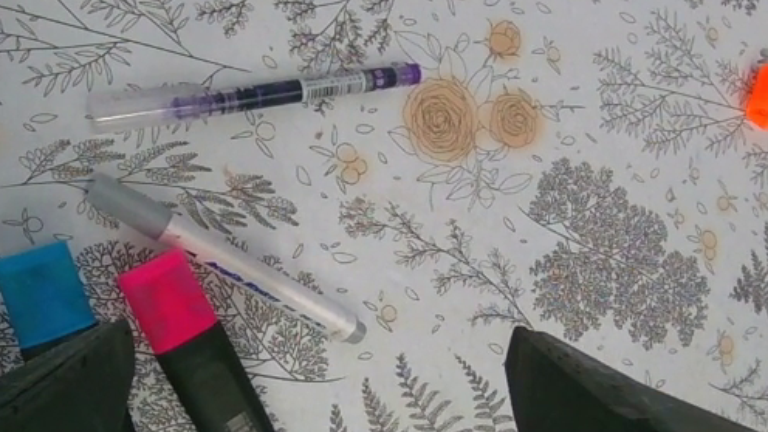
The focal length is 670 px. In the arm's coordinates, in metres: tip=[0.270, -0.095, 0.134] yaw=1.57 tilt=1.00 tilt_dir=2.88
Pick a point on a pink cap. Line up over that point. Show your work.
Pink cap: at (168, 301)
Where the gripper would land: (213, 332)
Error right in the picture ≈ -0.017 m
Error up in the picture ≈ 0.011 m
Picture right, in the arm's axes = (cos(yaw), sin(yaw)) = (cos(1.57), sin(1.57)) = (0.001, 1.000)
Picture up, in the arm's axes = (-sin(yaw), cos(yaw)) = (-1.000, 0.001)
Move = error right × picture right + error up × picture up = -0.017 × (0.001, 1.000) + 0.011 × (-1.000, 0.001) = (-0.011, -0.017) m
Target = tip + move = (0.270, -0.095) + (-0.011, -0.017) = (0.259, -0.112) m
Distance to move = √((-0.011)² + (-0.017)²) = 0.02025 m
Lined up already (within 0.02 m)? 0.02025 ≥ 0.02, so no
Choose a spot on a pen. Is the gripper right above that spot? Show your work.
Pen: at (177, 104)
Where the gripper would land: (213, 332)
Error right in the picture ≈ -0.014 m
Error up in the picture ≈ 0.086 m
Picture right, in the arm's axes = (cos(yaw), sin(yaw)) = (cos(1.57), sin(1.57)) = (0.001, 1.000)
Picture up, in the arm's axes = (-sin(yaw), cos(yaw)) = (-1.000, 0.001)
Move = error right × picture right + error up × picture up = -0.014 × (0.001, 1.000) + 0.086 × (-1.000, 0.001) = (-0.086, -0.014) m
Target = tip + move = (0.270, -0.095) + (-0.086, -0.014) = (0.184, -0.109) m
Distance to move = √((-0.086)² + (-0.014)²) = 0.087 m
Lined up (within 0.02 m)? 0.087 ≥ 0.02, so no
